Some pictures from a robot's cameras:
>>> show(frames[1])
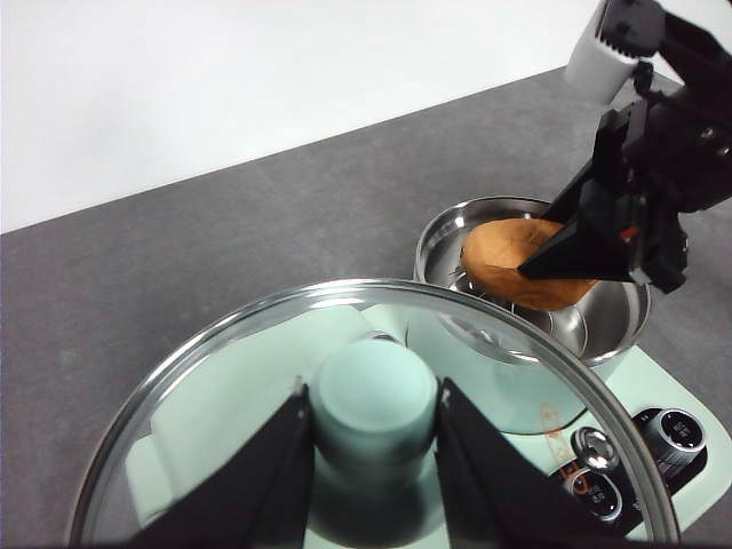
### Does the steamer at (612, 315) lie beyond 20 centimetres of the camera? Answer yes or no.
yes

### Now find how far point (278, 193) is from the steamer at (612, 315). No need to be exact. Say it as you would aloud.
forty centimetres

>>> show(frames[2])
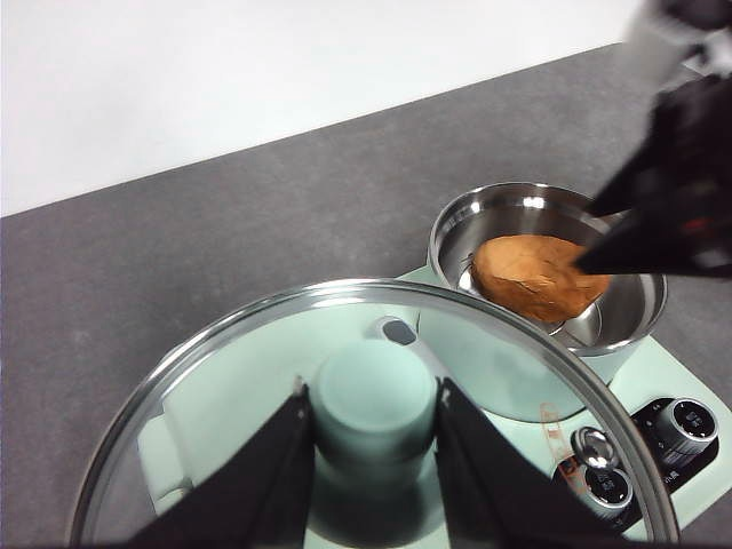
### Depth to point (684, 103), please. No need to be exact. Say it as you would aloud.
twenty-six centimetres

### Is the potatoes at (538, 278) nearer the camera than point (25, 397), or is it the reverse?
the potatoes at (538, 278)

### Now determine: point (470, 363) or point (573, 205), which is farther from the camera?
point (573, 205)

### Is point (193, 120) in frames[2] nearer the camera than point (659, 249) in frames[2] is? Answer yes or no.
no

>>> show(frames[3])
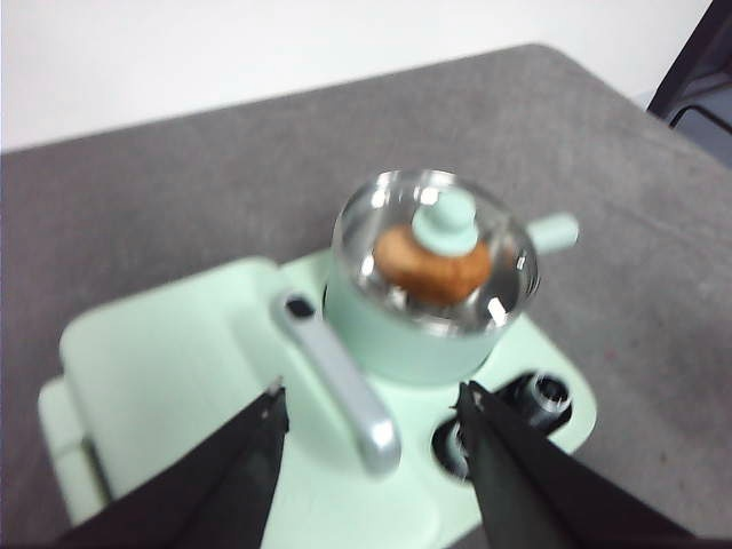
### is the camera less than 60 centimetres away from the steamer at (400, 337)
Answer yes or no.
yes

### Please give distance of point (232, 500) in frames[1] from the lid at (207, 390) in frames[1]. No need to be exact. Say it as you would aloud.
twelve centimetres

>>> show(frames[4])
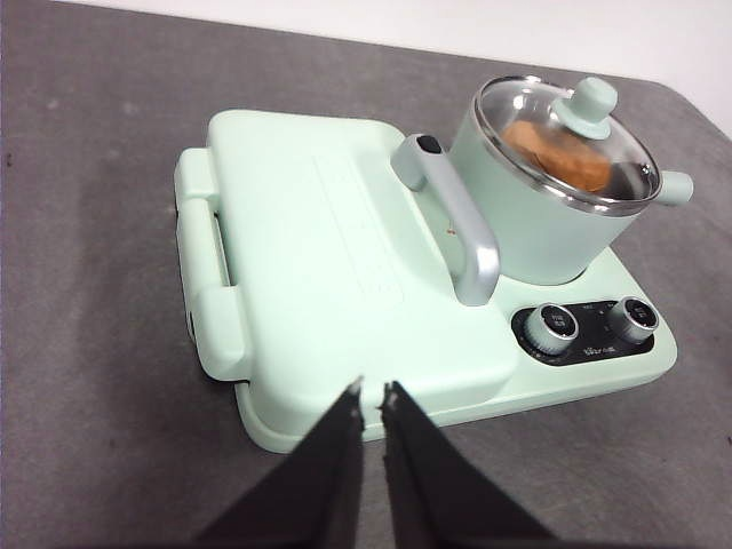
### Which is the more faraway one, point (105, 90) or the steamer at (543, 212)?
point (105, 90)

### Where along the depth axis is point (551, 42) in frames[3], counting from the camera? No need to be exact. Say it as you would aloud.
one hundred one centimetres

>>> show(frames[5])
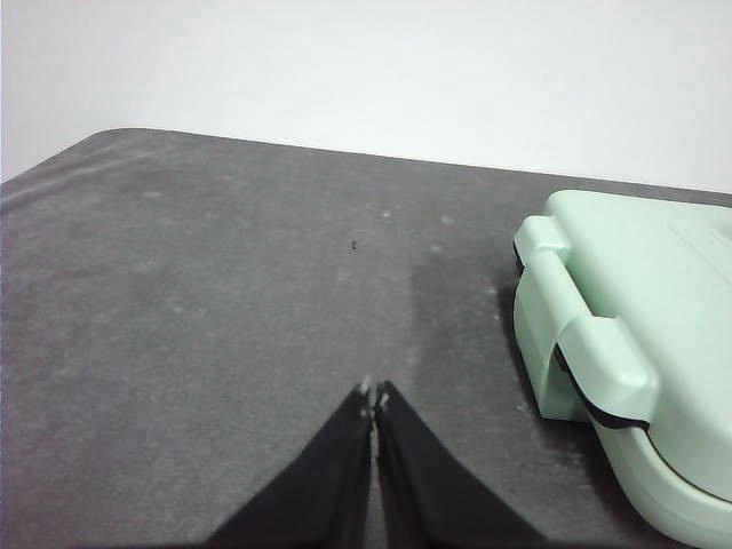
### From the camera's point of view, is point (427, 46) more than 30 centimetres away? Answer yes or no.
yes

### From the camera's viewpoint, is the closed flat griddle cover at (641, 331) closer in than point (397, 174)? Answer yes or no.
yes

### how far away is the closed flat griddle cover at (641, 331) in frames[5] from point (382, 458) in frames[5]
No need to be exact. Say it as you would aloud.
eighteen centimetres

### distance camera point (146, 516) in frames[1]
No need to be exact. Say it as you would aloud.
thirty centimetres

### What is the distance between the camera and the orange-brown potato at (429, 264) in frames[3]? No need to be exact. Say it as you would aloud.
thirty-nine centimetres

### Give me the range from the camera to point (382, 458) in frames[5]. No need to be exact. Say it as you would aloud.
eleven centimetres

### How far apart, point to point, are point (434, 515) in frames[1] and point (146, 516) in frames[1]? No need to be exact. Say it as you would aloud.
twenty-four centimetres

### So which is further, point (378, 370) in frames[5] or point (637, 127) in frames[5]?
point (637, 127) in frames[5]

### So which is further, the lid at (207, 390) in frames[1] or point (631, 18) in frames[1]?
point (631, 18) in frames[1]

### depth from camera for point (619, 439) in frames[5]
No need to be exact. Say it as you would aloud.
twenty-four centimetres

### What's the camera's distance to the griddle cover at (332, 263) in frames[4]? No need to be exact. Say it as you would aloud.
thirty-three centimetres

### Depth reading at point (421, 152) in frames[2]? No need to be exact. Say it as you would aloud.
sixty-seven centimetres

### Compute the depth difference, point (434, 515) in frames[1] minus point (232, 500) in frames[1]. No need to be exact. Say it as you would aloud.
four centimetres

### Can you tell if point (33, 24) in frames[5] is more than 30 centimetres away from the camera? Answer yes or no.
yes

